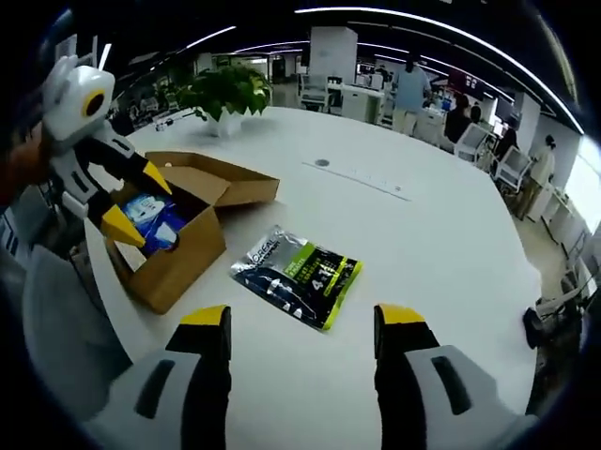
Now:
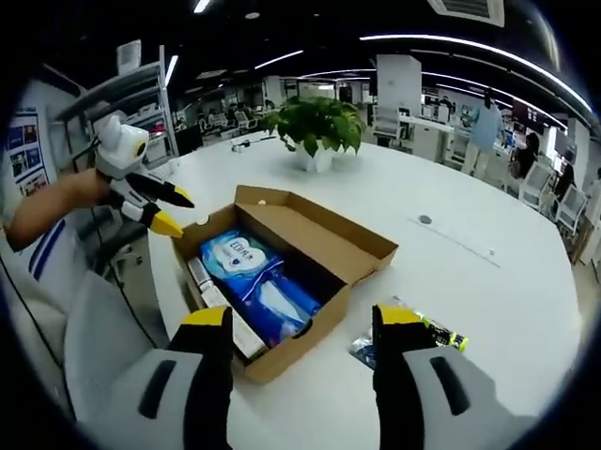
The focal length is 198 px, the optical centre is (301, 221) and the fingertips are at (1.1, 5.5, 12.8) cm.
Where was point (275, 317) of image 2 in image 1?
[162, 244]
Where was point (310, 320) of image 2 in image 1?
[178, 234]
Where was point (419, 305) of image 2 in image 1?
[304, 232]
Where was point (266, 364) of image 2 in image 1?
[150, 281]
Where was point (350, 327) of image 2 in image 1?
[232, 254]
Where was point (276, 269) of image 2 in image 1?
[169, 211]
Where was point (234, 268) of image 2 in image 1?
[141, 218]
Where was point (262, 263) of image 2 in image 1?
[160, 210]
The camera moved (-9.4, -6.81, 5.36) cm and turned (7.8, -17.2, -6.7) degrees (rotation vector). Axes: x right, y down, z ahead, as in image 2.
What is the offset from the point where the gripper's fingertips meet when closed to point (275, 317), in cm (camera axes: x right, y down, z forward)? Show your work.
Match in image 1: (162, 244)
Lens distortion: too large to triangulate
Estimated depth ≈ 21.9 cm
Right of the camera ≈ -3.1 cm
Down from the camera ≈ 11.7 cm
From the fingertips = (right, down, depth) − fingertips = (-3.1, 11.7, 21.9) − (1.1, 5.5, 12.8) = (-4.2, 6.2, 9.1) cm
Between the fingers? no
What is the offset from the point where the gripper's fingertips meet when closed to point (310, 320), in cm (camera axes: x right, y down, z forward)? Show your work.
Match in image 1: (178, 234)
Lens distortion: too large to triangulate
Estimated depth ≈ 18.5 cm
Right of the camera ≈ 0.9 cm
Down from the camera ≈ 10.1 cm
From the fingertips = (right, down, depth) − fingertips = (0.9, 10.1, 18.5) − (1.1, 5.5, 12.8) = (-0.2, 4.6, 5.7) cm
Between the fingers? no
